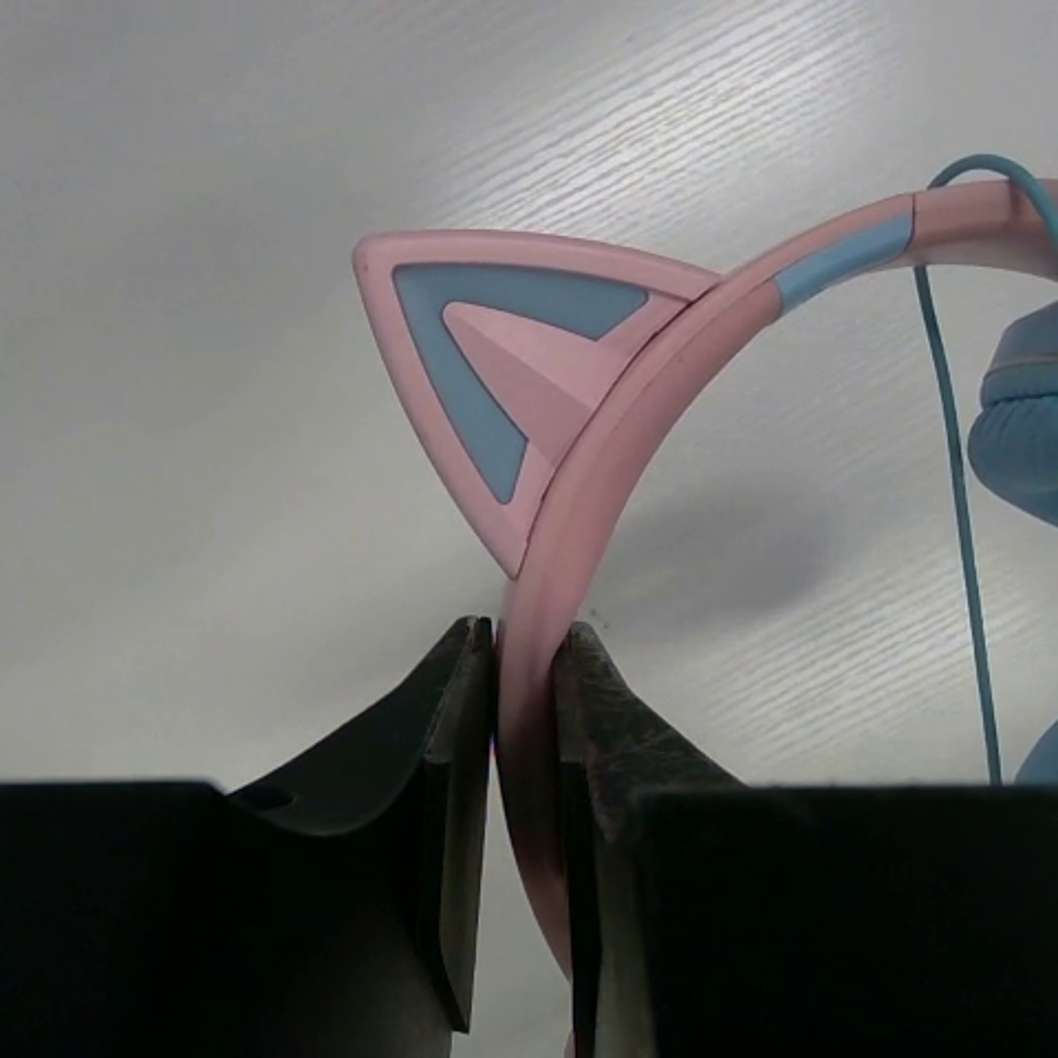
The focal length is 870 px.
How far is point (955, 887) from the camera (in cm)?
3.1
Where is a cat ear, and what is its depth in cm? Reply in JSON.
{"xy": [510, 331], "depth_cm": 12.6}
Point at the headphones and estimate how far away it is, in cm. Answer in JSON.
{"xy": [547, 358], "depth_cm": 12.6}
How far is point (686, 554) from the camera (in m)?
0.317
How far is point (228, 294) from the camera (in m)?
0.302
